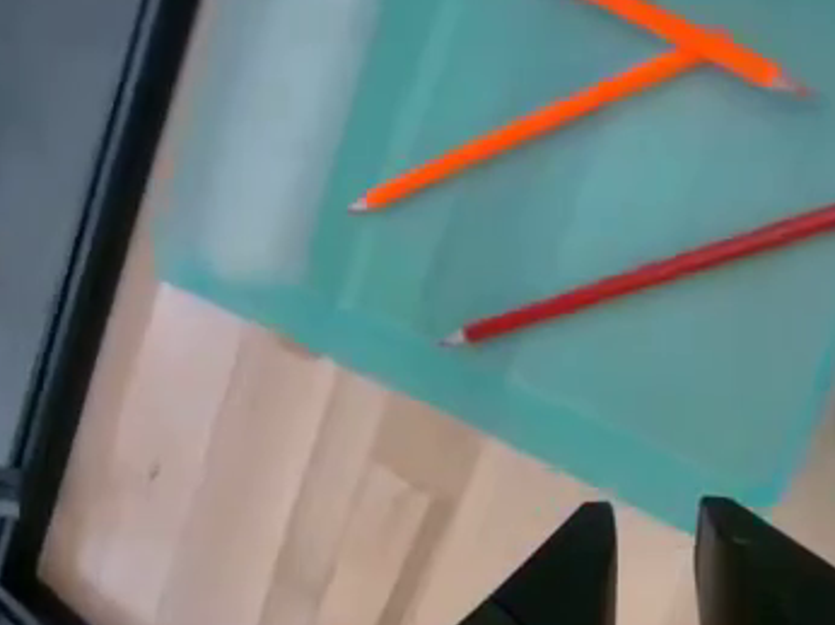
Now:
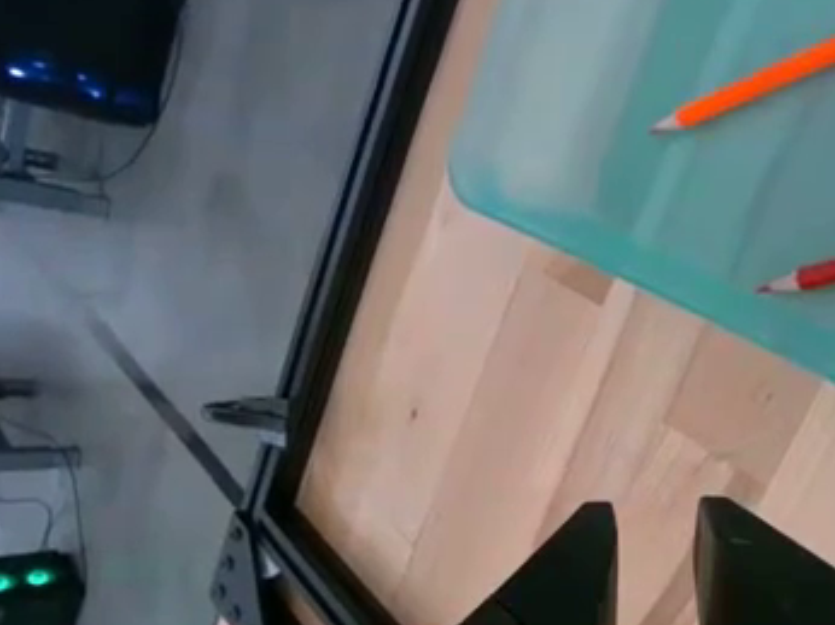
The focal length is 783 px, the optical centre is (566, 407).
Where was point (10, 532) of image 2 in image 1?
out of view
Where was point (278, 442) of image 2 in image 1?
[12, 514]
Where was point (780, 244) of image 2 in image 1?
[450, 305]
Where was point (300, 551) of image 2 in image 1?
[40, 621]
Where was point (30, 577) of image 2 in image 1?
out of view
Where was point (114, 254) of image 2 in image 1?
out of view
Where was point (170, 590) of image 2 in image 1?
out of view
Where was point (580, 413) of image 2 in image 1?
[304, 460]
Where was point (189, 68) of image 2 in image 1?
out of view
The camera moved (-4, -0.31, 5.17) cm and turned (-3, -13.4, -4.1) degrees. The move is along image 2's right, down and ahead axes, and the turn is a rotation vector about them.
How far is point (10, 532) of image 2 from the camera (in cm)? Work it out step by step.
Same point in image 1: out of view, so can't triangulate
Depth ≈ 307.1 cm
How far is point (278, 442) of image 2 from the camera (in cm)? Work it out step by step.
Same point in image 1: (12, 514)
Lens distortion: too large to triangulate
Depth ≈ 42.9 cm
